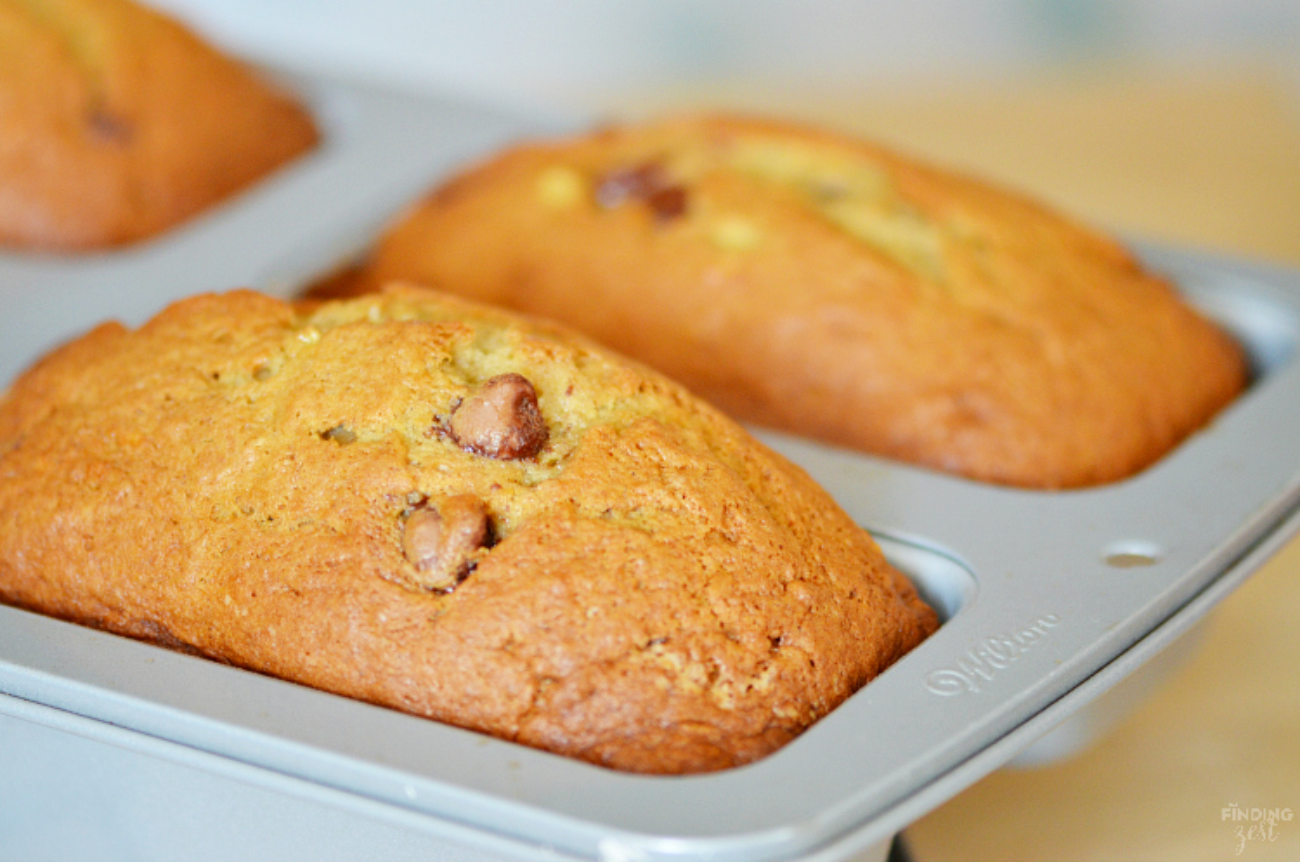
- farther from camera: the chocolate chip located at (446, 540) than the point at (1096, 342)? True or false?
- False
- Give me the direct distance from the golden brown loaf located at (834, 292) to the chocolate chip located at (446, 540). No need to be exact.
- 8 cm
- If I'm looking through this camera, how far away is the point at (784, 540)? No need to be exact.
- 21 cm
- From this vantage point, how far off is the golden brown loaf located at (834, 292)? No need to be exact.
- 26 cm
- what's the real distance the point at (1096, 342) to the point at (784, 540)
No need to be exact.
- 7 cm
- Length of the straight line joining the point at (519, 222) and the point at (97, 238)? No need to be exact.
- 6 cm
- From where this photo was taken, how far away is the point at (519, 222)? No need to be exact.
- 28 cm
- What distance separates the point at (97, 238) from the camera? No need to be exact.
- 29 cm
